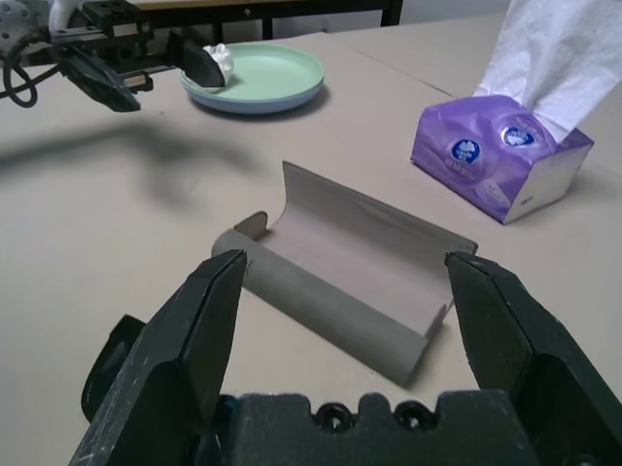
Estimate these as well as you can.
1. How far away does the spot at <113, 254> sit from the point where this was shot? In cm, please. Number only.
27.7
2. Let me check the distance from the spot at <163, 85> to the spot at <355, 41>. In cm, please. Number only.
41.4
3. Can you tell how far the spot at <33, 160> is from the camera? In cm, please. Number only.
36.6
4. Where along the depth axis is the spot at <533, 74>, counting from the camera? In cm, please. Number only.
32.0
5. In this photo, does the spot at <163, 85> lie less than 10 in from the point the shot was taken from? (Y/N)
N
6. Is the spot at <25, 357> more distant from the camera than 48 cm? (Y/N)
N
